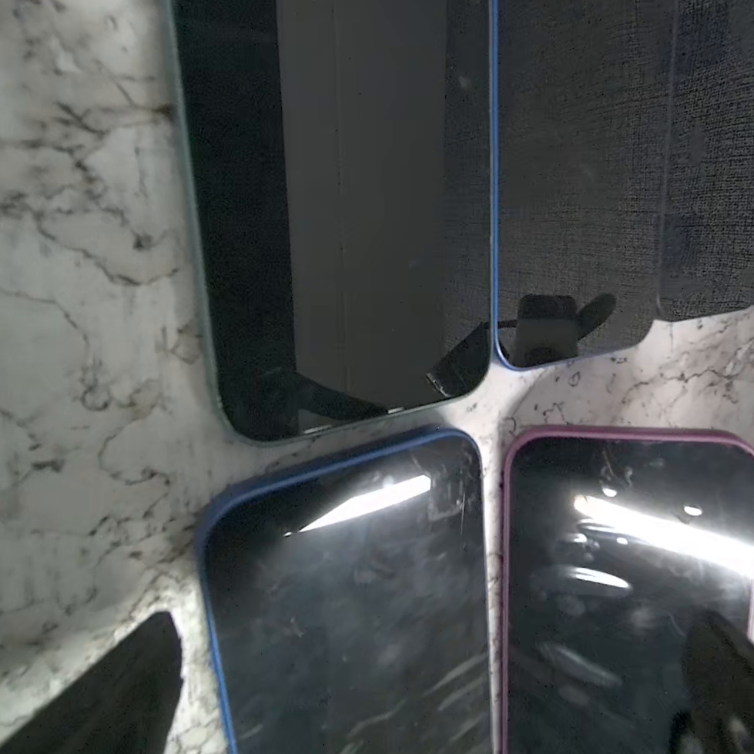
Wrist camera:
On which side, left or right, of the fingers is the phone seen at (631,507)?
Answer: right
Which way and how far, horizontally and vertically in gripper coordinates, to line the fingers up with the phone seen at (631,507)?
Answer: 6.2 cm to the right and 2.3 cm down
